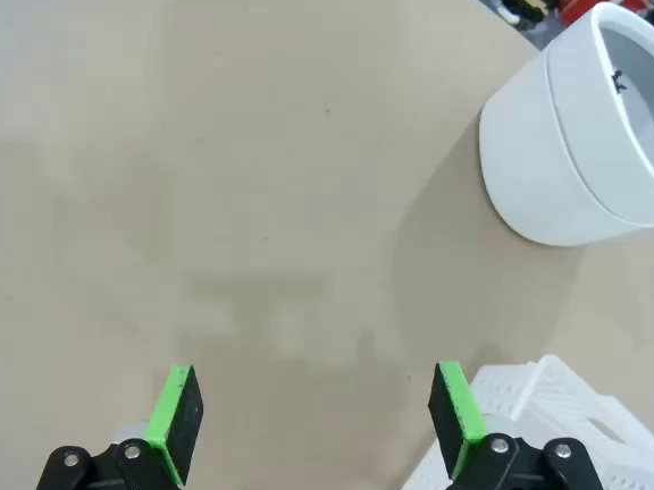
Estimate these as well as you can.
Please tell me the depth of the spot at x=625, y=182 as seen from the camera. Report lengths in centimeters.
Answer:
17.4cm.
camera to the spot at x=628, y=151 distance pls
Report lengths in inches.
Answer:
6.3in.
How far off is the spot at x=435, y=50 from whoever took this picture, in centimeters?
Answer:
30.1cm.
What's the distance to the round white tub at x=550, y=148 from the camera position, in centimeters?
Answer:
21.2cm.
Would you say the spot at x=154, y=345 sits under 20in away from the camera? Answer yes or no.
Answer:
Yes.
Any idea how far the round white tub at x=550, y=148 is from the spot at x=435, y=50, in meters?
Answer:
0.140m.
